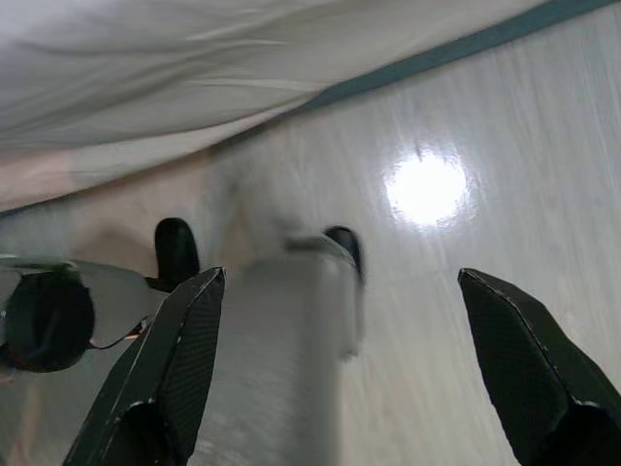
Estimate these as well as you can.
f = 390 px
distance camera to the floor at pixel x=505, y=125 (millimeters) ... 569
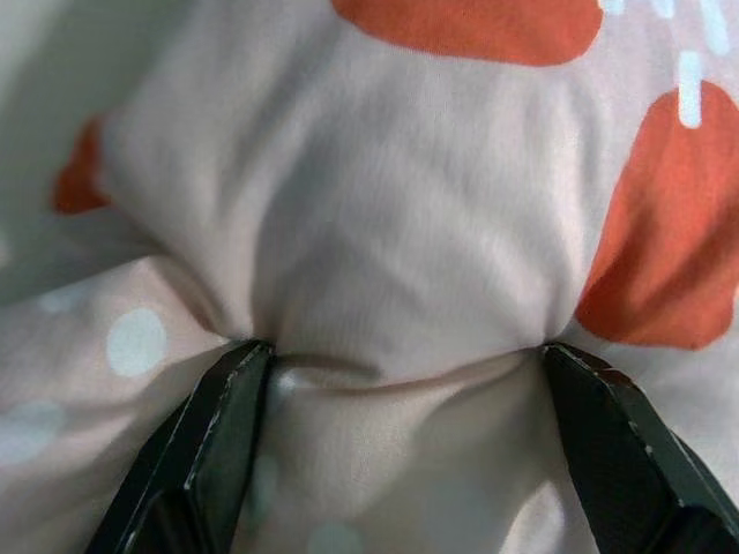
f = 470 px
distance camera to the spot at x=282, y=536 (millimeters) ... 90
